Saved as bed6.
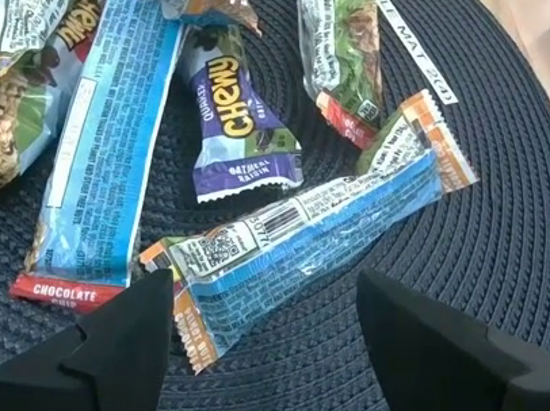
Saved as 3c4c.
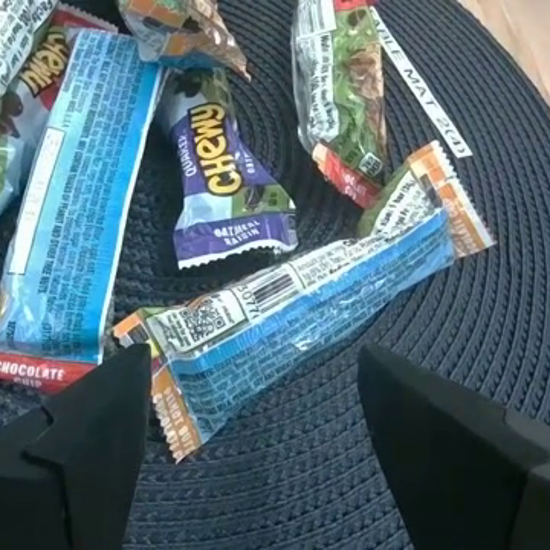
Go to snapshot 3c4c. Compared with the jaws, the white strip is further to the left in the image.
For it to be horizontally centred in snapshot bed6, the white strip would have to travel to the right.
